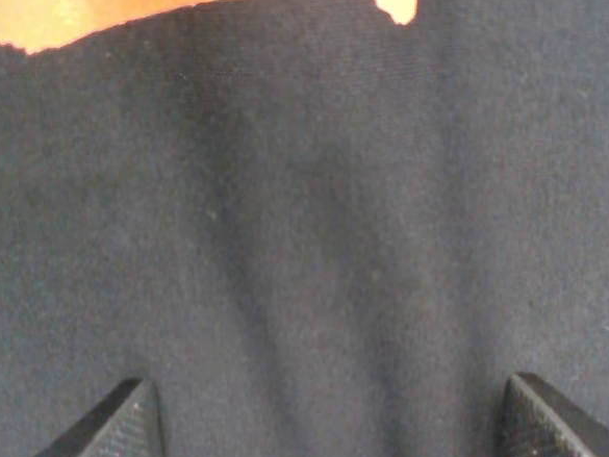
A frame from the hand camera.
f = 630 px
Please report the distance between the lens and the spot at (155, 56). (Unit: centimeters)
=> 10.1
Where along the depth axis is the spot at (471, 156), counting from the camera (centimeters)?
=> 11.3
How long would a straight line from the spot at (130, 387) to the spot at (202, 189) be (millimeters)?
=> 39
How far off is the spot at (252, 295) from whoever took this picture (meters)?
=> 0.118
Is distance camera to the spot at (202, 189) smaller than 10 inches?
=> yes
